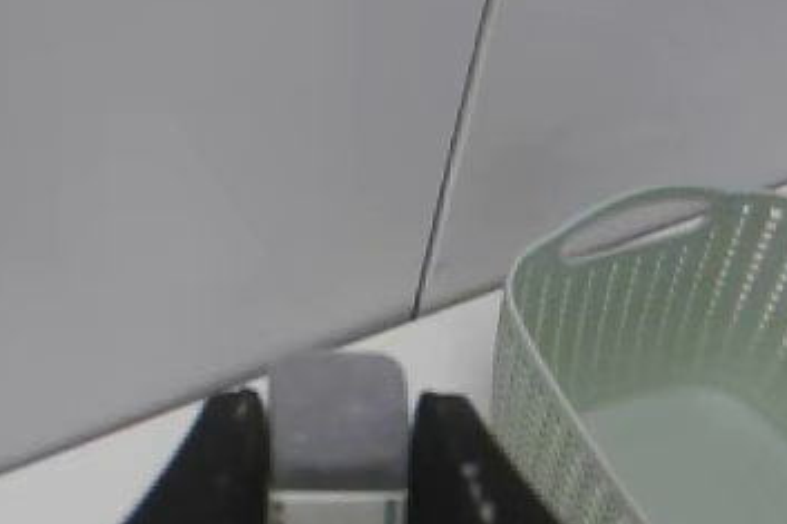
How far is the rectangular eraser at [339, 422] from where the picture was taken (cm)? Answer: ~11.2cm
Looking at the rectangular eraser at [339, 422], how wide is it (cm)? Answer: ~1.4cm
